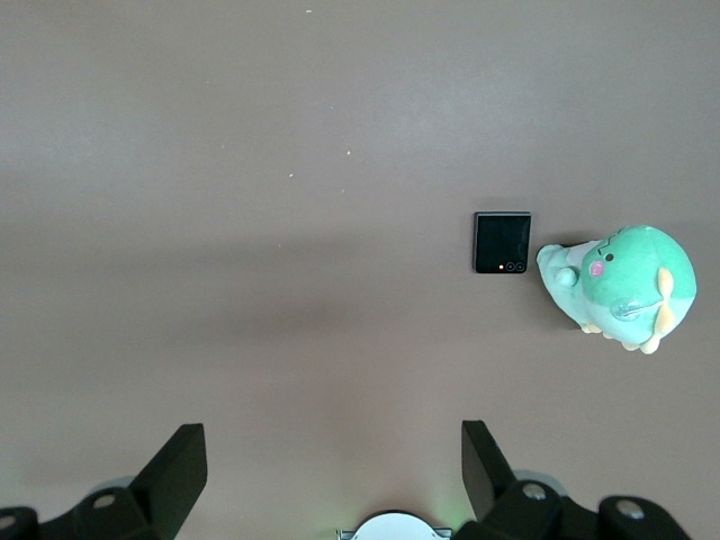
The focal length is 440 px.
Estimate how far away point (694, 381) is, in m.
0.62
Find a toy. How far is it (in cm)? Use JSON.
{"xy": [626, 286], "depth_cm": 42.8}
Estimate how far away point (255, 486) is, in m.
0.70
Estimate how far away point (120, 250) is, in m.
0.62
